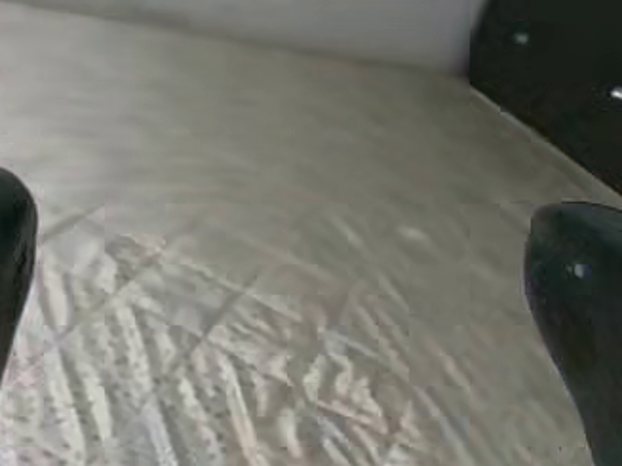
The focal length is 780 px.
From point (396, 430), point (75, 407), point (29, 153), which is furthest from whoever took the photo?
point (29, 153)

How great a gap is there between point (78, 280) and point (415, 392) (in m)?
0.325

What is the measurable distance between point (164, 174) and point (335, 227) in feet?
0.712

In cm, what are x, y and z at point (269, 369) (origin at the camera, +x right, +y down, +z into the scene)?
(-3.7, 11.9, 69.2)

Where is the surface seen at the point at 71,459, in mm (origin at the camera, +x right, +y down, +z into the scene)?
(-166, 156, 538)

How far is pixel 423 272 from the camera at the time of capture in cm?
93.6

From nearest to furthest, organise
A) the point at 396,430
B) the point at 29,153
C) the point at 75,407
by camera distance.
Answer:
the point at 75,407, the point at 396,430, the point at 29,153

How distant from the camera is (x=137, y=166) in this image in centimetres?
90.4

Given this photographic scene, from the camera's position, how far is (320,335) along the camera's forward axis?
2.495 feet

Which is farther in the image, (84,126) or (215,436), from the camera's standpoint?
(84,126)

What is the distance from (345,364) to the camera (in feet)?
2.420

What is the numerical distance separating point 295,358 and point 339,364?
0.043 metres

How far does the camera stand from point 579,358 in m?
0.094

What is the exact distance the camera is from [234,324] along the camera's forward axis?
72.6 cm

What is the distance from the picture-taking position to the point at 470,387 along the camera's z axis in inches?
30.75

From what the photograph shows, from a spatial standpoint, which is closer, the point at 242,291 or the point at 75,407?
the point at 75,407

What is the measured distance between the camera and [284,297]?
2.592 ft

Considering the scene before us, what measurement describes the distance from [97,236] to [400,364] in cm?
32.0

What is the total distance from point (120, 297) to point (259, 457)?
196 mm

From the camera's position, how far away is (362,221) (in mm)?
998

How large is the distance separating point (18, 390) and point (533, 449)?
0.452 meters

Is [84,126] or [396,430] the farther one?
[84,126]

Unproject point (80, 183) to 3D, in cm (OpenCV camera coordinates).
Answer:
(-25.1, -5.4, 83.1)
